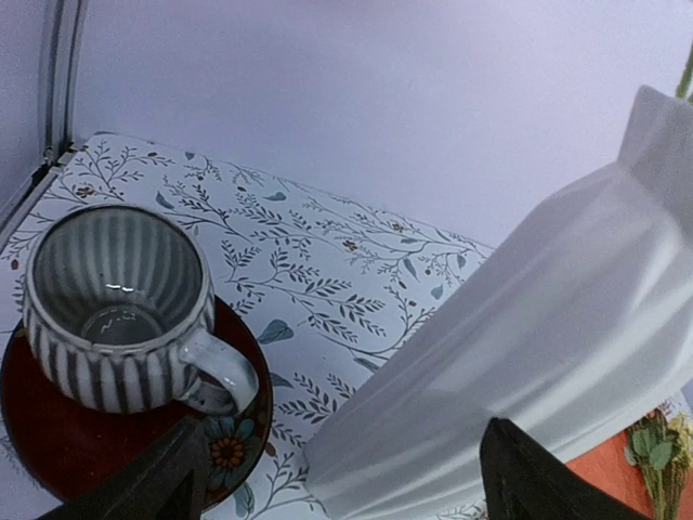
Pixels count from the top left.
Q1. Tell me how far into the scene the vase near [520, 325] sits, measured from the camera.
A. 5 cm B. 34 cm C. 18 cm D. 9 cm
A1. D. 9 cm

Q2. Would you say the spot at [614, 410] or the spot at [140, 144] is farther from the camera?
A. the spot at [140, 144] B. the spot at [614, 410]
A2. A. the spot at [140, 144]

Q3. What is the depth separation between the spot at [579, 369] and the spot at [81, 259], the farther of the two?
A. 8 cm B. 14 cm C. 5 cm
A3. A. 8 cm

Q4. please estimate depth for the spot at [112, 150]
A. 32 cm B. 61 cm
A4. A. 32 cm

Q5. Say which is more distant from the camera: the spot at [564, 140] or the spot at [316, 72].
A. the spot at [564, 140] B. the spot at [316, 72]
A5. A. the spot at [564, 140]

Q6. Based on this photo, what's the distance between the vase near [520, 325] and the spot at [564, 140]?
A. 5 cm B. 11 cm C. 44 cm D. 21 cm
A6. C. 44 cm

